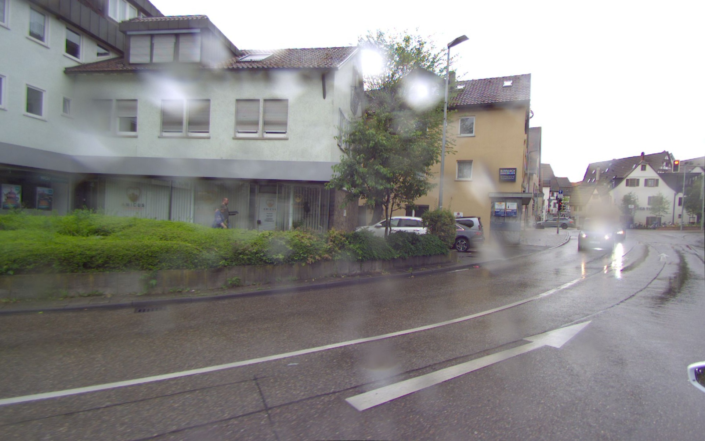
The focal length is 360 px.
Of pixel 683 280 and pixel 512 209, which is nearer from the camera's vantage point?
pixel 683 280

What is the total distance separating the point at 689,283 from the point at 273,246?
1091cm

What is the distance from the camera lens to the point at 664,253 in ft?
60.1

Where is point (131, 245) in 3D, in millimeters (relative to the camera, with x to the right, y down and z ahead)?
(-4452, 430, 7196)

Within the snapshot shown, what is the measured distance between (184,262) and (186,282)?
16.3 inches

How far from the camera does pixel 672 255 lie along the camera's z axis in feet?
58.4

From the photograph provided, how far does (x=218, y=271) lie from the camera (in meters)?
7.95

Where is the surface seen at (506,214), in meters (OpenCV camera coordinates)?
(9.64, -0.55, 23.03)

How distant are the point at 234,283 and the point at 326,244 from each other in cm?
251

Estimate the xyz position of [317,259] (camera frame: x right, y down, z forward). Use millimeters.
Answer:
(-954, 880, 9163)

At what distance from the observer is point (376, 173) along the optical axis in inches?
413

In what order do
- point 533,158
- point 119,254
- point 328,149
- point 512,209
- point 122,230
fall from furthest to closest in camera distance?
point 533,158 > point 512,209 > point 328,149 > point 122,230 > point 119,254

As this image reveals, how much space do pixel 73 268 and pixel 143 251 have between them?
1.19 meters

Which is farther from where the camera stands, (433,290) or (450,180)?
(450,180)

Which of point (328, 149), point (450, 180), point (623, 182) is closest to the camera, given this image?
point (328, 149)

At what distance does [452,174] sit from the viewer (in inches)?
960

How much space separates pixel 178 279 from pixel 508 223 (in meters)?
20.4

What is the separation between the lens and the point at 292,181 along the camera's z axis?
48.7ft

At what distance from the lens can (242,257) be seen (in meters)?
8.22

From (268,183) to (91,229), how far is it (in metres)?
10.4

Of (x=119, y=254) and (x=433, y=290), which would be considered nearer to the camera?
(x=119, y=254)

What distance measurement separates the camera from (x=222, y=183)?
14.6m

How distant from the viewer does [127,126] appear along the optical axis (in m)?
18.4
